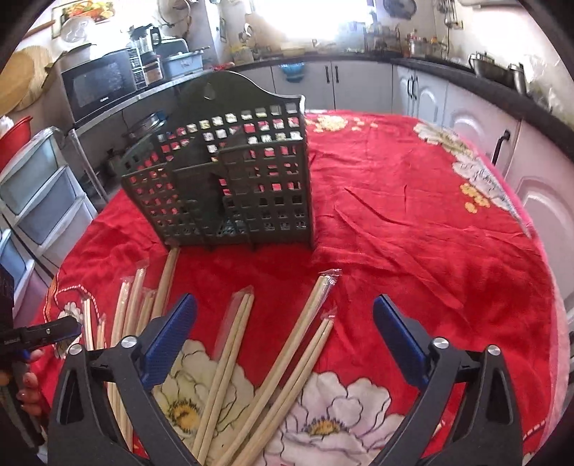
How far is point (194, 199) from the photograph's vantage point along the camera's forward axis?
0.181 meters

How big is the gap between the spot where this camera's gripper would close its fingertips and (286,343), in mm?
45

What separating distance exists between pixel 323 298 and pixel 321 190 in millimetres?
138

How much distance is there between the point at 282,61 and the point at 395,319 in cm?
161.3

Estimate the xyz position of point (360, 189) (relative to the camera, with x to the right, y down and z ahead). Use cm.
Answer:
(8.7, -5.4, 24.3)

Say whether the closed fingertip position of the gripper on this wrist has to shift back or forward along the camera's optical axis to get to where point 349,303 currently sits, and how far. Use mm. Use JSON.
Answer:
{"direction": "forward", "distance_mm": 28}

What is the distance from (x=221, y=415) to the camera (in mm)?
112

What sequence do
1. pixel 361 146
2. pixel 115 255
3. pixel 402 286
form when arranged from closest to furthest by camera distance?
pixel 402 286
pixel 115 255
pixel 361 146

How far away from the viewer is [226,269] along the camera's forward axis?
0.198m

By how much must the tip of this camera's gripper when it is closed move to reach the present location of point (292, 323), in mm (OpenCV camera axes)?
(4, 29, 28)

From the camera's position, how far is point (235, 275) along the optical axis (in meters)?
0.192

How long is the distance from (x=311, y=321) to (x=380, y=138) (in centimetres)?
33.2

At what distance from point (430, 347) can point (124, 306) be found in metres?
0.262

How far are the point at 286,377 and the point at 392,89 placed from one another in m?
1.623

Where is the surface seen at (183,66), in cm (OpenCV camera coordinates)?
(-66.7, -111.3, 100.6)

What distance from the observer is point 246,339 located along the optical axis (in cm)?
15.3

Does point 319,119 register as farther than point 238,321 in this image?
Yes

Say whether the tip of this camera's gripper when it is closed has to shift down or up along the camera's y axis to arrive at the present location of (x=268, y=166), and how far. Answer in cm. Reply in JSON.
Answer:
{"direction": "up", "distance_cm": 8.6}

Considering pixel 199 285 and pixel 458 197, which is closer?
pixel 199 285

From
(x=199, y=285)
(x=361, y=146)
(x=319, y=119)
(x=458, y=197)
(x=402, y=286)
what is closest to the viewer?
(x=402, y=286)

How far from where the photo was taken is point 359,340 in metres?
0.138

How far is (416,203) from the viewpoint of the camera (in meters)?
0.214

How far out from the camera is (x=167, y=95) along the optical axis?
50.95 inches

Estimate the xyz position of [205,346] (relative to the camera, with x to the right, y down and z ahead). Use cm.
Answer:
(-6.4, 8.7, 15.1)

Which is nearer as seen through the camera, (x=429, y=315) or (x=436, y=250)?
(x=429, y=315)

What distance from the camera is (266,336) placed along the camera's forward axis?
0.153 metres

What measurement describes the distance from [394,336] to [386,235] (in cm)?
12.2
